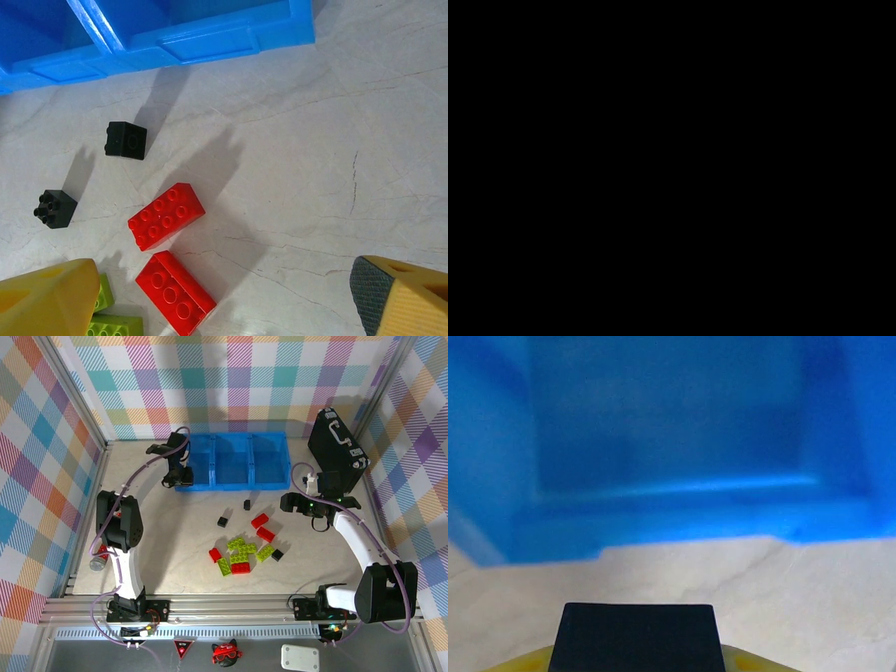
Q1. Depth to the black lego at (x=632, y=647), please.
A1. 7.3 cm

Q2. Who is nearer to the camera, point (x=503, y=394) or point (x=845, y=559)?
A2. point (x=503, y=394)

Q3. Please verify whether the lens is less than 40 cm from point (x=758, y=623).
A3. yes

